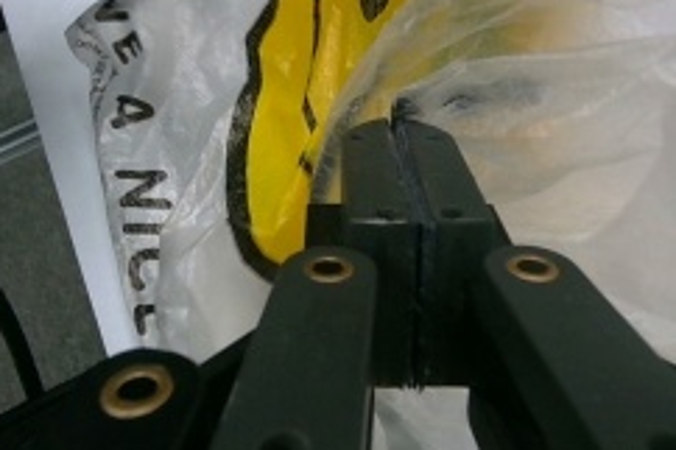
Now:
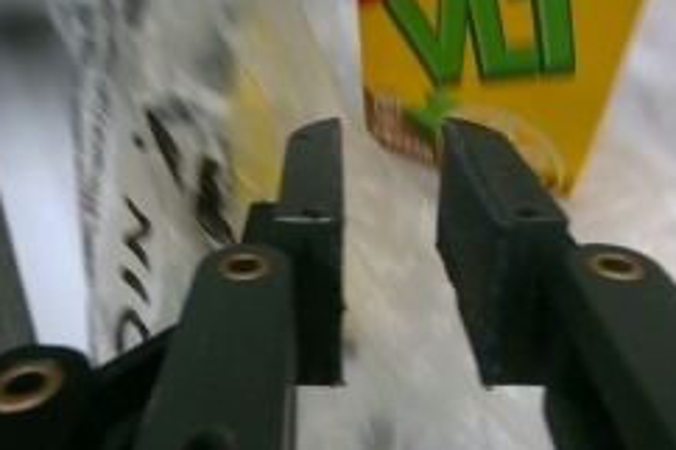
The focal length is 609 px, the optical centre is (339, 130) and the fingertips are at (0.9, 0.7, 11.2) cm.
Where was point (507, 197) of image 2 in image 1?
[436, 197]
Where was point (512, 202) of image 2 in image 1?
[441, 203]
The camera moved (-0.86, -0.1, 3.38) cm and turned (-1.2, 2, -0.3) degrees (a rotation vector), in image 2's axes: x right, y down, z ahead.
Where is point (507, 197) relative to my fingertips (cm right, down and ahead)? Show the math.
Match in image 1: (436, 197)
Lens distortion: small
With the camera's turn undone = (436, 197) rotated by (1.2, -2, 0.3) degrees = (414, 184)
Parallax in x = 414 − 507 = -93 px
Pixels from centre = 414 − 339 = 75 px
Depth = (focal length × move right − pixels from centre × move ahead) / parallax = (609 × (-0.86) − 75 × 3.38) / (-93) = (-523.74 − 253.5) / (-93) = -777.24 / (-93) = 8.4 cm
Right of the camera = (x − centre x) × depth / focal length = (507 − 339) × 8.4 / 609 = 2.3 cm
Down from the camera = (y − centre y) × depth / focal length = (197 − 130) × 8.4 / 609 = 0.9 cm
Offset = (right, down, depth) − fingertips = (2.3, 0.9, 8.4) − (0.9, 0.7, 11.2) = (1.4, 0.2, -2.8) cm
Between the fingers? maybe
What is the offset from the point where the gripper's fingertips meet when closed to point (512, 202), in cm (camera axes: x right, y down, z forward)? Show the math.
Match in image 1: (441, 203)
Lens distortion: small
With the camera's turn undone = (441, 203) rotated by (1.2, -2, 0.3) degrees = (419, 190)
Parallax in x = 419 − 512 = -93 px
Pixels from centre = 419 − 339 = 80 px
Depth = (focal length × move right − pixels from centre × move ahead) / parallax = (609 × (-0.86) − 80 × 3.38) / (-93) = (-523.74 − 270.4) / (-93) = -794.14 / (-93) = 8.5 cm
Right of the camera = (x − centre x) × depth / focal length = (512 − 339) × 8.5 / 609 = 2.4 cm
Down from the camera = (y − centre y) × depth / focal length = (202 − 130) × 8.5 / 609 = 1.0 cm
Offset = (right, down, depth) − fingertips = (2.4, 1.0, 8.5) − (0.9, 0.7, 11.2) = (1.5, 0.3, -2.7) cm
Between the fingers? maybe
